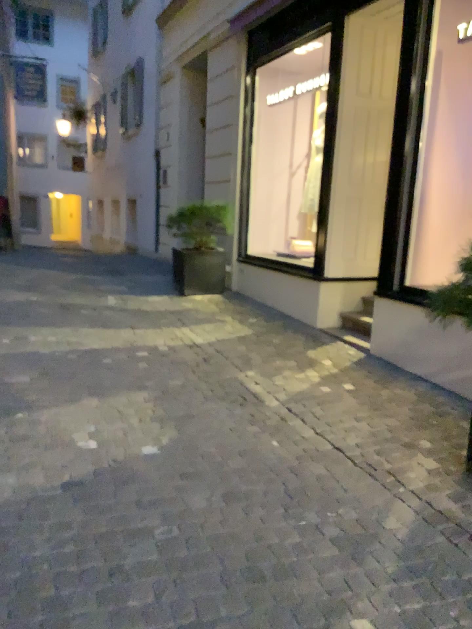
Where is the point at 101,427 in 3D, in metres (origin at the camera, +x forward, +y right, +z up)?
(2.95, -0.75, -0.67)

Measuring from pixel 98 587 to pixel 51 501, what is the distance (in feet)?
1.82

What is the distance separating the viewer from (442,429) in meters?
3.37

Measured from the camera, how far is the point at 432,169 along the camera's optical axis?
15.1 ft

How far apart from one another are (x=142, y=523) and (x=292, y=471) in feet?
3.00

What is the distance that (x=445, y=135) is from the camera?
4.45 m

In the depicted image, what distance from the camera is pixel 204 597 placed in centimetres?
181

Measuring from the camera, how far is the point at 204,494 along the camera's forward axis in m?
2.44

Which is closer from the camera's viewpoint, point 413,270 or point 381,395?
point 381,395

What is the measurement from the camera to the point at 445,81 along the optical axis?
4465mm

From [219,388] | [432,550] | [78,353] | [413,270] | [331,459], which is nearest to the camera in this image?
[432,550]

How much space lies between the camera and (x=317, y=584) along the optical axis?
1.94 m

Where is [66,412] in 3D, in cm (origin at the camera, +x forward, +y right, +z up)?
(309, -99, -62)

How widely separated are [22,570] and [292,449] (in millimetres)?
1607

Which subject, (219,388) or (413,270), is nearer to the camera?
(219,388)

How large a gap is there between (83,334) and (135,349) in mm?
619

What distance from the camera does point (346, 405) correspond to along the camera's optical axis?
370cm

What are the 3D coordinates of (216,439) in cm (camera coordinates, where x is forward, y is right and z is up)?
(301, -11, -76)

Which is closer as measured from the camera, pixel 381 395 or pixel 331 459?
pixel 331 459

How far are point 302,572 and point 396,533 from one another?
58 centimetres

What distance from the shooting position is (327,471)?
2805 millimetres

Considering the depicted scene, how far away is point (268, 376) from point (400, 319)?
4.08 ft

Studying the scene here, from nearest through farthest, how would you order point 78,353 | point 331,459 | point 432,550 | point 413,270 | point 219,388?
point 432,550
point 331,459
point 219,388
point 78,353
point 413,270
